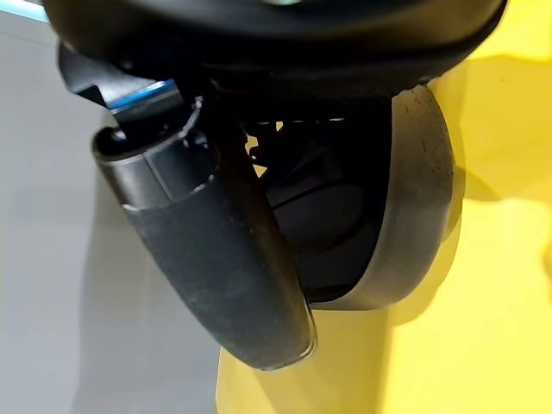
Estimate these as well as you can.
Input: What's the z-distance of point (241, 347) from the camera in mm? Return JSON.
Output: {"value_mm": 79}
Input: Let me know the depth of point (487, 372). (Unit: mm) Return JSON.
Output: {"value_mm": 102}
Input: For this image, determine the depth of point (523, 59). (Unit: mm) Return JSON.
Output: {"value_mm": 101}
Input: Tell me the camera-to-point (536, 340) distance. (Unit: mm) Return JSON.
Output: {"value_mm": 90}
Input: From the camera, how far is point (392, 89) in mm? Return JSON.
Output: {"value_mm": 57}
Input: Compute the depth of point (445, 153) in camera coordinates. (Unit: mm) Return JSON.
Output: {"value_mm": 116}
